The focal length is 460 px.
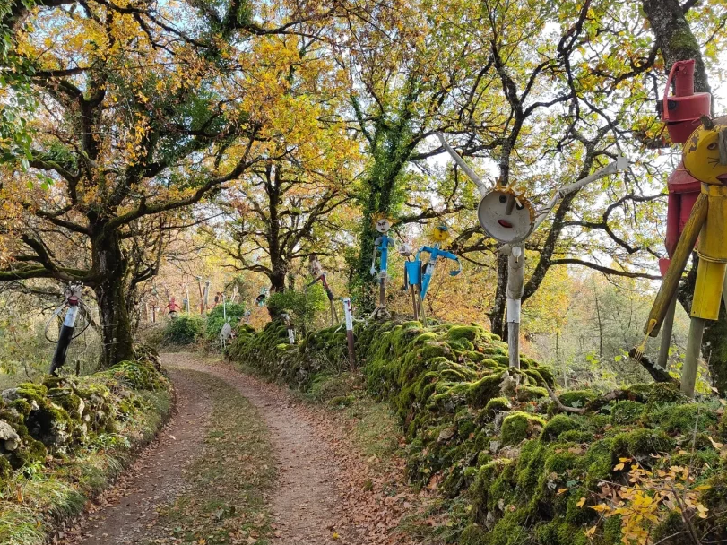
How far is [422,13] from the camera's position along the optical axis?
9.26 meters

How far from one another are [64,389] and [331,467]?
14.1 feet

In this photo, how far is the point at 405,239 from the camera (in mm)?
15314

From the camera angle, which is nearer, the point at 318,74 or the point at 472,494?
the point at 472,494

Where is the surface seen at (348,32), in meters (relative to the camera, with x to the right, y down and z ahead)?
(-0.23, -3.53, 6.83)

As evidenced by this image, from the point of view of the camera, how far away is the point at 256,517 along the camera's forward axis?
5619 mm

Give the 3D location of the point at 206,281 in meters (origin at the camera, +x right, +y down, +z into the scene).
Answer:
(-12.43, 0.68, 36.07)

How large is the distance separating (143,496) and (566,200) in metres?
8.39

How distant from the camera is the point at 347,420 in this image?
917cm

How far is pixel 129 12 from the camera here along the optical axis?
6464mm

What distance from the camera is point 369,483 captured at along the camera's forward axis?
6.24m

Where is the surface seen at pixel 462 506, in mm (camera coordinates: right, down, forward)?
(971, 2315, 4610)

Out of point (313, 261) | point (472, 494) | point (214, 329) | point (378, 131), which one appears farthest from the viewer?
point (214, 329)

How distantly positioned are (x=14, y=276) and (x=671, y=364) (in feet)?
39.6

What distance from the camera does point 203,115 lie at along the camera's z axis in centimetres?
1033

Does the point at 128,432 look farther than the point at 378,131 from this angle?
No

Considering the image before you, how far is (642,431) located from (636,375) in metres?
6.78

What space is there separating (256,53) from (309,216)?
30.3 ft

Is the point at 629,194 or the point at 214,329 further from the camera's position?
the point at 214,329

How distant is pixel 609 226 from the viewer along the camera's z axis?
1023 cm

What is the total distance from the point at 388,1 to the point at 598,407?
237 inches

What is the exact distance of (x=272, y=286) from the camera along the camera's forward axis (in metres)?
19.6

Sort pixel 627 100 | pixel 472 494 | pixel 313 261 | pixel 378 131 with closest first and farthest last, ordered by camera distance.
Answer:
1. pixel 472 494
2. pixel 627 100
3. pixel 378 131
4. pixel 313 261
